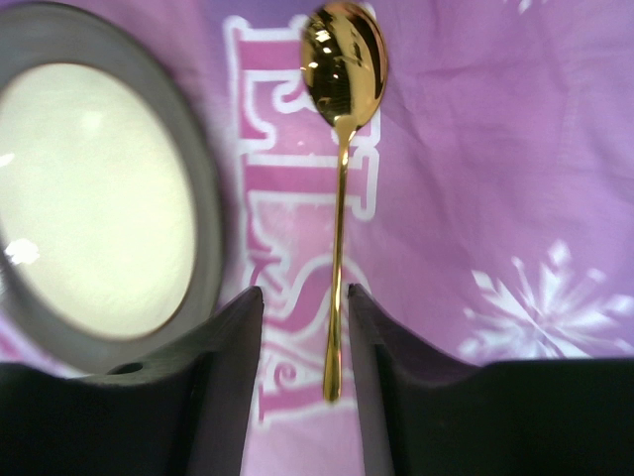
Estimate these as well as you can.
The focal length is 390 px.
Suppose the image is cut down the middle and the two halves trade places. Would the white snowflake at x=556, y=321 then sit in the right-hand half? No.
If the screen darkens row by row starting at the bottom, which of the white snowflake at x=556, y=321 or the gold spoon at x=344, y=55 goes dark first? The white snowflake.
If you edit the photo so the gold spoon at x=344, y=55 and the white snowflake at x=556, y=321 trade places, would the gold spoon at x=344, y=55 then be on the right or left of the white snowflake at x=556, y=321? Right.
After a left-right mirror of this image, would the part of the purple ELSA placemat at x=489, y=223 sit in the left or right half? Left.
